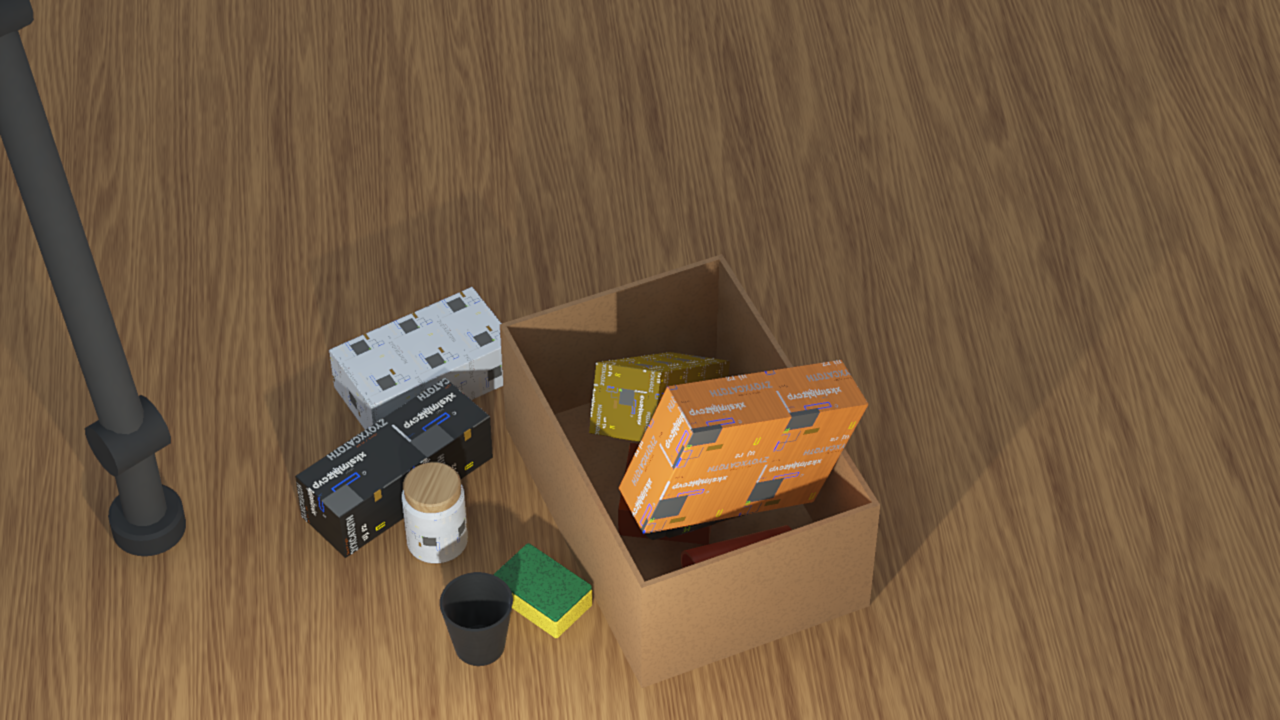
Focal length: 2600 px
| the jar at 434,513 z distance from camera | 8.9 feet |
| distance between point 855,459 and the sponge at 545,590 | 1.3 feet |
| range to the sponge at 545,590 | 8.8 feet |
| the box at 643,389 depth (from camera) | 8.8 feet |
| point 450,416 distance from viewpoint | 9.2 feet |
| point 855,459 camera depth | 9.4 feet |
